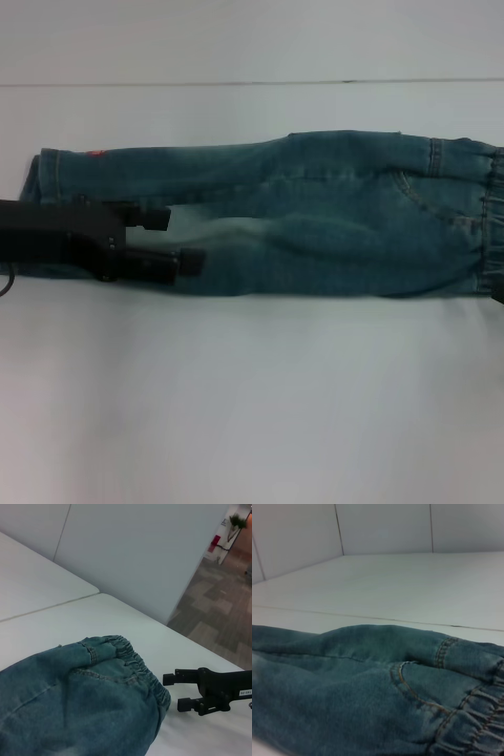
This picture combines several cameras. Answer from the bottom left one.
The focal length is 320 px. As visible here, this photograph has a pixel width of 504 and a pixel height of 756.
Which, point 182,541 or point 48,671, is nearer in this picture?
point 48,671

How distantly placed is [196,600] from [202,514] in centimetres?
322.0

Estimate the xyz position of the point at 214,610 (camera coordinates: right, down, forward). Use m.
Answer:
(1.046, -0.232, 3.861)

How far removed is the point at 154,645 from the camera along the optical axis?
0.707 m

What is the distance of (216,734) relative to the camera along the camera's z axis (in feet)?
1.661

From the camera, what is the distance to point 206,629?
3142 mm

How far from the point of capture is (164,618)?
2.855 ft

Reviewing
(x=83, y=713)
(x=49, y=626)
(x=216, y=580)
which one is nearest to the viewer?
(x=83, y=713)

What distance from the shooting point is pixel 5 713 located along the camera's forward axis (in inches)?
12.77

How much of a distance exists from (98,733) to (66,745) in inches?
1.53

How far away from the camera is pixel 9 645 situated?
0.487m

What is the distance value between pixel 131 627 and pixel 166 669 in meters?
0.154

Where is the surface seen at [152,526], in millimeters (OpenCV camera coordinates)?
(65, -264, 825)

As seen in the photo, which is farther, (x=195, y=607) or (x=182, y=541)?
(x=195, y=607)

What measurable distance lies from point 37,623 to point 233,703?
0.393 m

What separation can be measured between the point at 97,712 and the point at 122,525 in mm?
610

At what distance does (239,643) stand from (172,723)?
287.9 cm

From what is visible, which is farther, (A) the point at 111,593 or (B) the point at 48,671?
(A) the point at 111,593

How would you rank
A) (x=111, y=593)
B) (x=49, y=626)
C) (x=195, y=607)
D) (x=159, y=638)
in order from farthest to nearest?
(x=195, y=607)
(x=111, y=593)
(x=159, y=638)
(x=49, y=626)

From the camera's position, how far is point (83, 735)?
0.343 metres

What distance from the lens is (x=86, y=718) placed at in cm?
36.1

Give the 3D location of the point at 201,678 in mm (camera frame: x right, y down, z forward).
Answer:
(114, 74, 495)

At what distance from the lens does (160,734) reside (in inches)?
17.76
